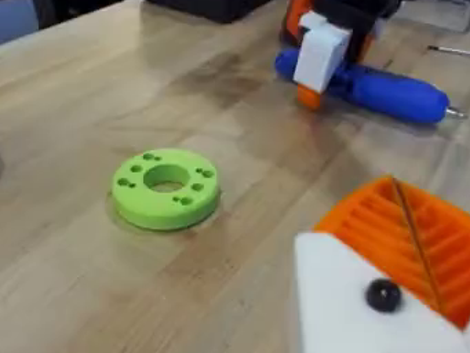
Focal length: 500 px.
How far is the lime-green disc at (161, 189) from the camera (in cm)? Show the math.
Physical size ≈ 8.5 cm
Opposite edges: (112, 189), (218, 189)
Size in pixels = 218 − 112 = 106 px
Distance = focal length × physical size / size in pixels = 500 × 8.5 / 106 = 40.1 cm
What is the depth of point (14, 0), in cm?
145.8
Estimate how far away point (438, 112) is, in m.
0.53
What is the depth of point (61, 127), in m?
0.50
